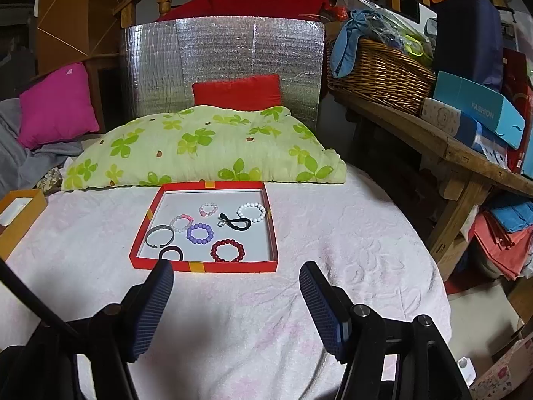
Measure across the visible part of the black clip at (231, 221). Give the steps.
True size ≈ 6.6 cm
Opposite edges: (220, 220), (250, 225)
Size in pixels = √((250 - 220)² + (225 - 220)²) = 30 px
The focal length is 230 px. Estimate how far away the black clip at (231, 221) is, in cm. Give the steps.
Depth = focal length · true size / size in pixels = 230 · 6.6 / 30 = 50.6 cm
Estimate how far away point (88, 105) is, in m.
0.80
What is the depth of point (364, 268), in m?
0.40
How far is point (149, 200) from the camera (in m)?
0.59
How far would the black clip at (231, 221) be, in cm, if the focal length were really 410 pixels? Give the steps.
Depth = focal length · true size / size in pixels = 410 · 6.6 / 30 = 90.2 cm
